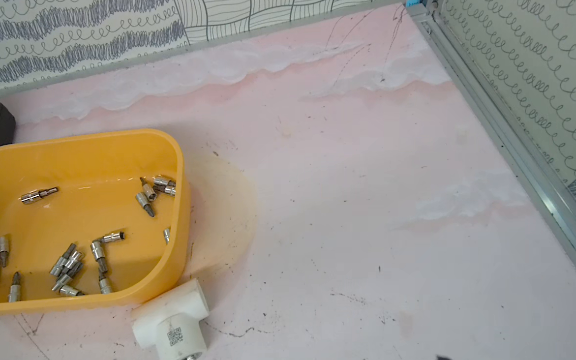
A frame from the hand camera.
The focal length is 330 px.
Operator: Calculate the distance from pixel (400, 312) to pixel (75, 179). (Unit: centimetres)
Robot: 37.5 cm
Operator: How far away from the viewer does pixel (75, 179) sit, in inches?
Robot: 14.8 in
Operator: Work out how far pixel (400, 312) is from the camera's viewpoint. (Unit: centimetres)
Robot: 29.6 cm
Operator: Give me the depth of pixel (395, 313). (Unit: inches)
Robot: 11.7 in
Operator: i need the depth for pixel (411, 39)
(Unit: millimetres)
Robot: 475 mm
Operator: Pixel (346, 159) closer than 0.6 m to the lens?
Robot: Yep
